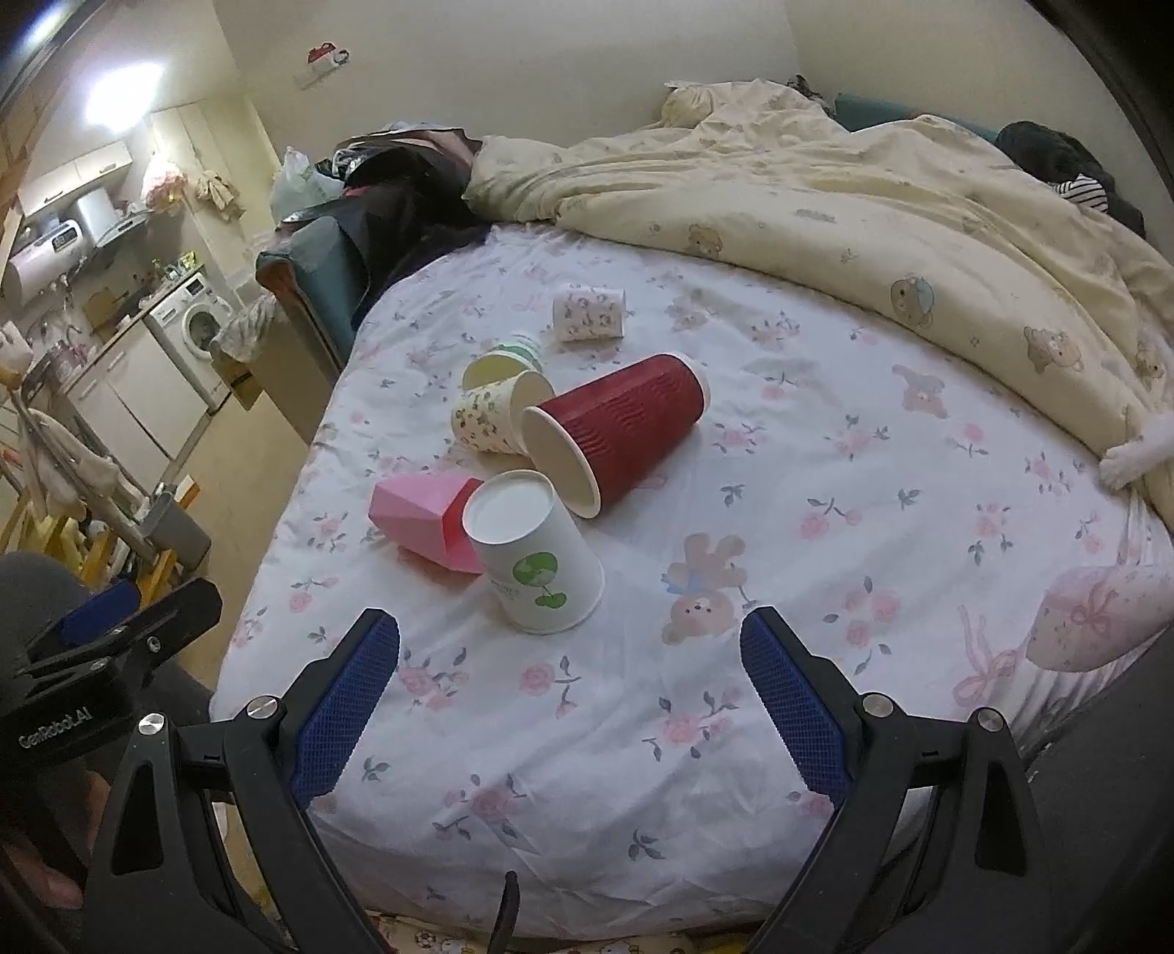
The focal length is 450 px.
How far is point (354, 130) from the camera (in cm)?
114.6
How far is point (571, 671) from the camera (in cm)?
24.7
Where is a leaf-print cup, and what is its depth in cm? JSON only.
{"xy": [492, 419], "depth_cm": 34.3}
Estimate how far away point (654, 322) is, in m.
0.482
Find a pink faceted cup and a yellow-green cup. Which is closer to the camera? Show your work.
Pink faceted cup: pixel (426, 518), depth ~ 28.6 cm
Yellow-green cup: pixel (503, 364), depth ~ 37.5 cm
Depths: 28.6 < 37.5
Answer: pink faceted cup
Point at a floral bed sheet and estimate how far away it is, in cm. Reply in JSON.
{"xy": [808, 514], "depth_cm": 27.2}
